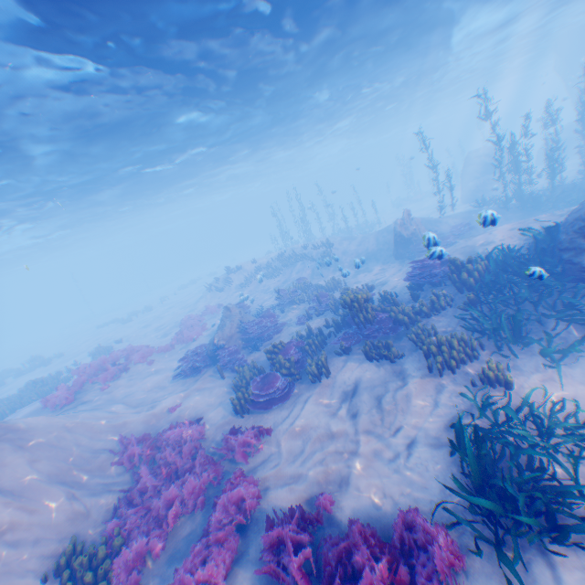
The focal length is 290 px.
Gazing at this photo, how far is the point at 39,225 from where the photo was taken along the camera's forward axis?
29.6 meters

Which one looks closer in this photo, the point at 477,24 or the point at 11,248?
the point at 477,24

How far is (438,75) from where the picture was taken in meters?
29.4

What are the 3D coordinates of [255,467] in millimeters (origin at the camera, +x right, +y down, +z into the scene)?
(-956, 4521, 7555)

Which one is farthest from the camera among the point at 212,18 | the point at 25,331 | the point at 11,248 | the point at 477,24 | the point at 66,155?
the point at 25,331

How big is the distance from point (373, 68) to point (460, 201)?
16480mm

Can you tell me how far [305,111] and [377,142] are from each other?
49.6 meters

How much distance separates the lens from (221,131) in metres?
22.2

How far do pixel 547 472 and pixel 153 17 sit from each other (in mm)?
15708

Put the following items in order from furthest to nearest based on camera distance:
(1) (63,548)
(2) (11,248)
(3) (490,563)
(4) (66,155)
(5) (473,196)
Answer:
(2) (11,248), (5) (473,196), (4) (66,155), (1) (63,548), (3) (490,563)

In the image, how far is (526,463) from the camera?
17.5ft

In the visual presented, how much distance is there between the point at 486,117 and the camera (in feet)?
57.8

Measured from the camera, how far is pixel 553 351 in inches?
261

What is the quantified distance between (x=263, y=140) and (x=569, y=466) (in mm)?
31173

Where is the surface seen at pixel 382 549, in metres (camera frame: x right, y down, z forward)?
(1.42, 4.07, 4.63)

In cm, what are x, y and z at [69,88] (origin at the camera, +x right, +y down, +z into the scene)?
(-861, -787, 1127)

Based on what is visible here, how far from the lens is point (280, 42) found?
13.5 metres

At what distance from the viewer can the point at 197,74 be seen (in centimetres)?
1358

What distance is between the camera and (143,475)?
26.4ft

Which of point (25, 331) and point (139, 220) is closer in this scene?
point (139, 220)

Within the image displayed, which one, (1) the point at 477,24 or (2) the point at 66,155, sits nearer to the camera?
(2) the point at 66,155

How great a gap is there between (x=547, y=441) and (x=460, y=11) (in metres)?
23.1

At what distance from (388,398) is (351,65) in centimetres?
2085
